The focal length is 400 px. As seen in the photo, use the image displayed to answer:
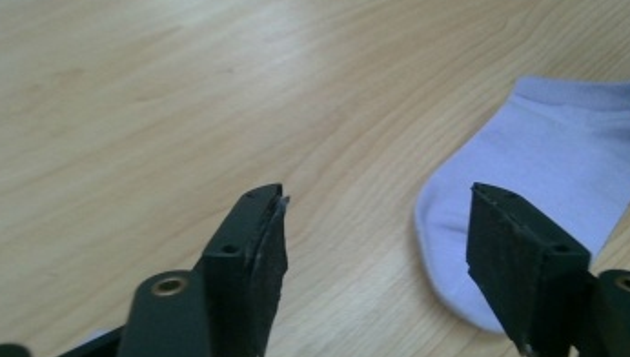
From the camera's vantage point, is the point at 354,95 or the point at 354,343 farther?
the point at 354,95

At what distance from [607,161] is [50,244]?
11.21 inches

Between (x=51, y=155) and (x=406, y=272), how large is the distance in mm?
197

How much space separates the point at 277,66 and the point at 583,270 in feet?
0.731

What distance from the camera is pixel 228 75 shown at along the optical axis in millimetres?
255

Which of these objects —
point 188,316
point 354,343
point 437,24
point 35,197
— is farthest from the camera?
point 437,24

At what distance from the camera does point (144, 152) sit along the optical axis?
8.69 inches

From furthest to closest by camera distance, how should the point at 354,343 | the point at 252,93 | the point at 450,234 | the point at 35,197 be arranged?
the point at 252,93
the point at 35,197
the point at 450,234
the point at 354,343

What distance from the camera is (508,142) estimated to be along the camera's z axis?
21.3 cm

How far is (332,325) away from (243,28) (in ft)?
0.701

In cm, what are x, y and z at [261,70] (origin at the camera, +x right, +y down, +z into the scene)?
(-3.4, -6.9, 25.7)

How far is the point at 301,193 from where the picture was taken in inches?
7.93

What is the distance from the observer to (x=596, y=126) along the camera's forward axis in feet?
0.709

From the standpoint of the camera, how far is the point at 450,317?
0.162m

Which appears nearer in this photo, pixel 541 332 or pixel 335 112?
pixel 541 332

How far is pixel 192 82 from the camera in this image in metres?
0.252

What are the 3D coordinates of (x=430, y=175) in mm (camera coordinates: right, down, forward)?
(61, -1, 205)

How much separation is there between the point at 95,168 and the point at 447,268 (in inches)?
7.30

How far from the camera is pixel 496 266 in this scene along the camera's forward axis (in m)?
0.086

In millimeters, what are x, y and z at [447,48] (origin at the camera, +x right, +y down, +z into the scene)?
(90, -88, 265)

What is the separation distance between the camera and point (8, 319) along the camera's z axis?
6.69 inches

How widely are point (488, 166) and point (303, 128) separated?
4.08 inches

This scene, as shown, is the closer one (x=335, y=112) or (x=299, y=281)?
(x=299, y=281)
